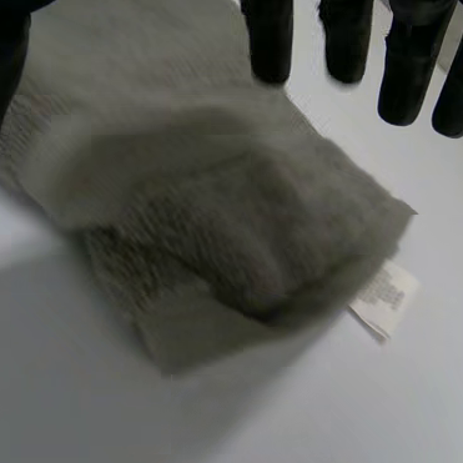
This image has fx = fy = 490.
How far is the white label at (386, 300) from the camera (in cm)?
32.7
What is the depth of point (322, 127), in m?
0.39
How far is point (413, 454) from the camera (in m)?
0.27
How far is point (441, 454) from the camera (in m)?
0.28
